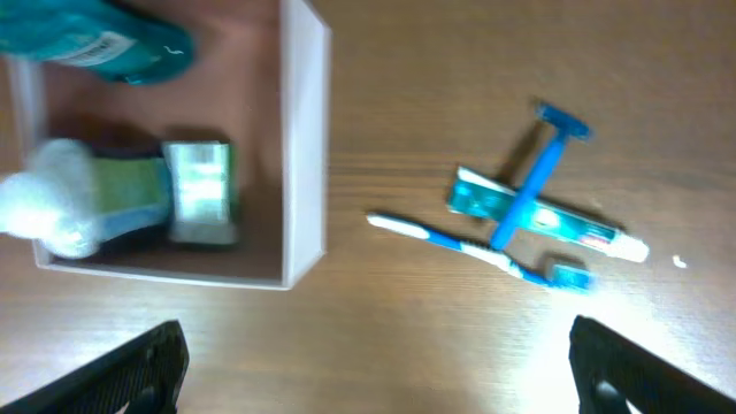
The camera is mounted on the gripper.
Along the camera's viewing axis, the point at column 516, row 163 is 30 cm out.
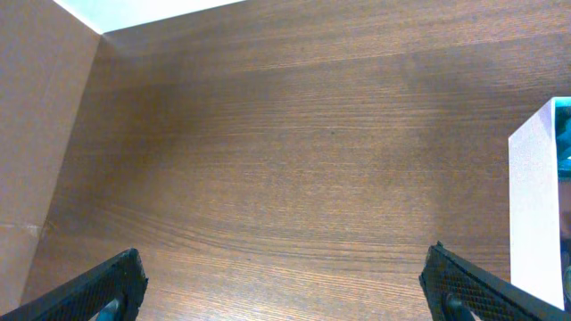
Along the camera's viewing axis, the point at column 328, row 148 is 38 cm out.
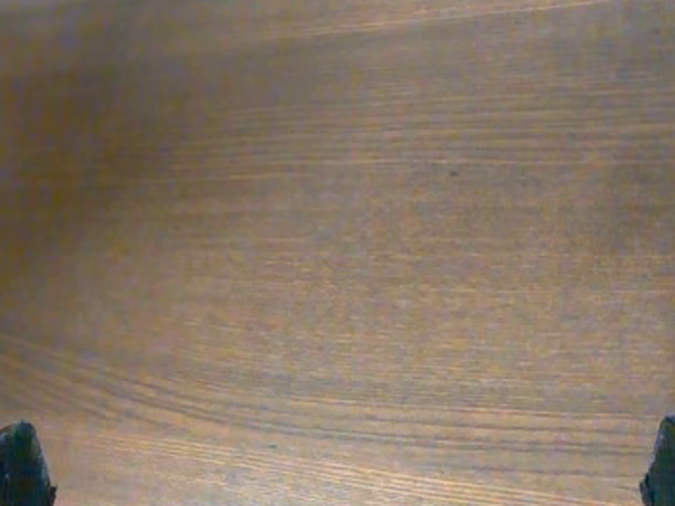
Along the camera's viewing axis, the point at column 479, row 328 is 35 cm out.
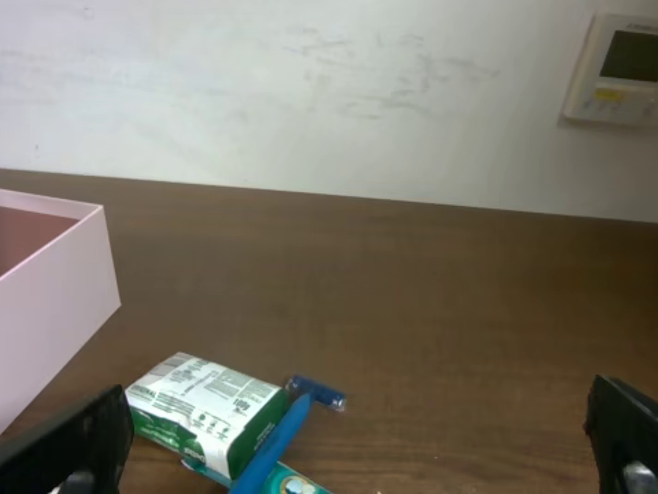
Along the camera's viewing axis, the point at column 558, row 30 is 52 cm out.
